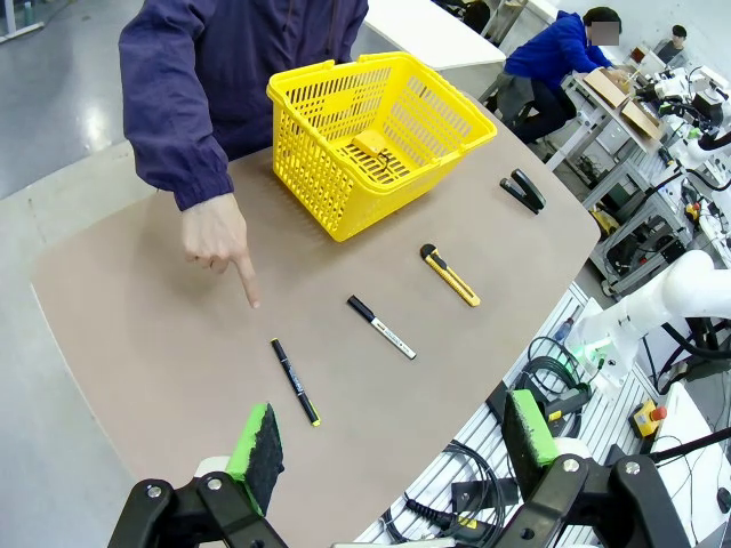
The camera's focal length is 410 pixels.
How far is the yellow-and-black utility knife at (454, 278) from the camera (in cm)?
74.8
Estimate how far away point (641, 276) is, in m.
2.198
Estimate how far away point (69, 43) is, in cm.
177.1
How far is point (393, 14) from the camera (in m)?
1.295
